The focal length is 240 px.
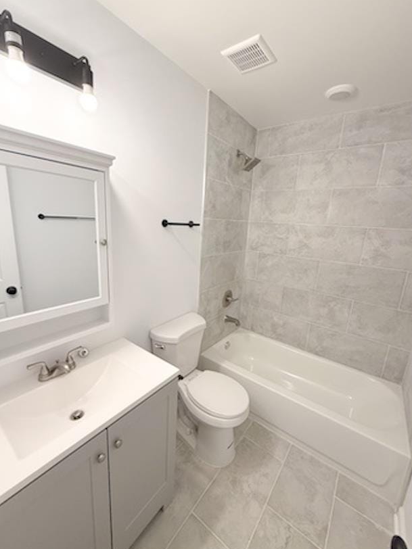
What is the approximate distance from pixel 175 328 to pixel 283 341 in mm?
1266

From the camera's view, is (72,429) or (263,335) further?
(263,335)

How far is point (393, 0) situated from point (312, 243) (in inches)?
55.2

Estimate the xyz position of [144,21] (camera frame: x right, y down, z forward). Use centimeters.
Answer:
(-29, -118, 109)

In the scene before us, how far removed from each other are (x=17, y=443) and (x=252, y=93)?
85.8 inches

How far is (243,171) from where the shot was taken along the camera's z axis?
82.7 inches

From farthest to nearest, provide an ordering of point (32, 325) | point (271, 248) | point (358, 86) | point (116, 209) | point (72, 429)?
point (271, 248), point (358, 86), point (116, 209), point (32, 325), point (72, 429)

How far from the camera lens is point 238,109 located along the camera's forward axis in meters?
1.84

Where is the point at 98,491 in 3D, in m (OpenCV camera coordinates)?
(-0.38, 0.77, 0.85)

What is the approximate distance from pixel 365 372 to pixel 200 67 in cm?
250

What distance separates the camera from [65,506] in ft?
2.48

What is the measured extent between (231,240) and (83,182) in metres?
1.35

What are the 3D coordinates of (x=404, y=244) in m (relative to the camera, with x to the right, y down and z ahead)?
(1.41, -0.22, 1.69)

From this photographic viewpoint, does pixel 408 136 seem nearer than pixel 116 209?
No

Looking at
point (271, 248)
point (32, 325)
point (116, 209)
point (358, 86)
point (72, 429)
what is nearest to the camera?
point (72, 429)

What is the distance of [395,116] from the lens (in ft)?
5.30

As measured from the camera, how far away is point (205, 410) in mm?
1430

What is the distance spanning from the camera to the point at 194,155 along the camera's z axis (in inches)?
63.4

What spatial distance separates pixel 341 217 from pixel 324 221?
4.9 inches

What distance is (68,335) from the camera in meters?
1.08

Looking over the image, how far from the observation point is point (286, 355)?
230 centimetres

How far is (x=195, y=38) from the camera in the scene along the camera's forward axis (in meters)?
1.17
